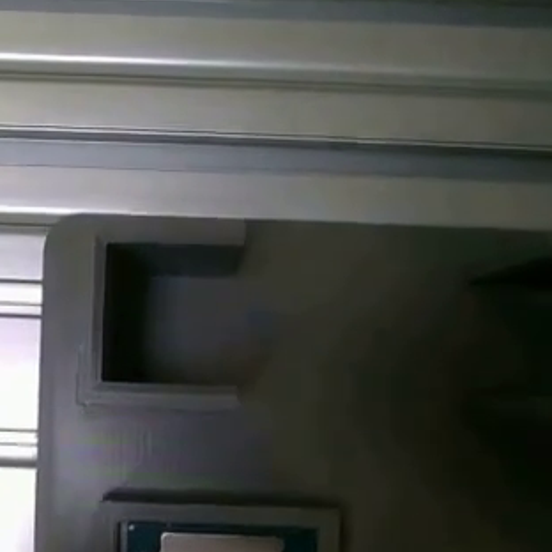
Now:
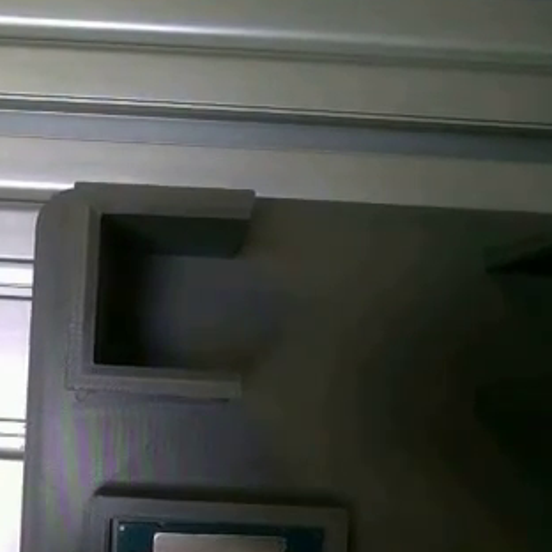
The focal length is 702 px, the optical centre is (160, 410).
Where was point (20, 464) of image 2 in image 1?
[33, 472]
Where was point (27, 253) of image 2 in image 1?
[37, 275]
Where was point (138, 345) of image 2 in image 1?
[143, 360]
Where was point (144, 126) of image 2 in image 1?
[145, 153]
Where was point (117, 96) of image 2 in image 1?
[120, 125]
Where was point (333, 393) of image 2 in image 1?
[327, 402]
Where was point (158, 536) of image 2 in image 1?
[165, 536]
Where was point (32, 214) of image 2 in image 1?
[41, 238]
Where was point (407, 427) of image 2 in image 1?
[397, 433]
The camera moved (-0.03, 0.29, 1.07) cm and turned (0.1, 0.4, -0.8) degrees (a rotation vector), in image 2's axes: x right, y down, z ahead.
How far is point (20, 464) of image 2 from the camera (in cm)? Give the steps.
Match in image 1: (33, 472)
Lens distortion: small
With the camera's turn undone = (33, 472) rotated by (-0.1, -0.4, 0.8) degrees = (27, 471)
Shift in x = 27 - 20 = 7 px, too small to triangulate
Estimated depth ≈ 17.3 cm
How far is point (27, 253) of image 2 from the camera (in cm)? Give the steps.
Match in image 1: (37, 275)
Lens distortion: small
With the camera's turn undone = (37, 275) rotated by (-0.1, -0.4, 0.8) degrees = (34, 274)
Shift in y = 274 - 253 = 21 px
Pixels from centre = 274 - 410 = -136 px
Depth = (focal length * move down - pixels from centre * move ahead) / shift = (702 * 0.29 - (-136) * 1.07) / 21 = (203.58 - (-145.52)) / 21 = 349.1 / 21 = 16.6 cm
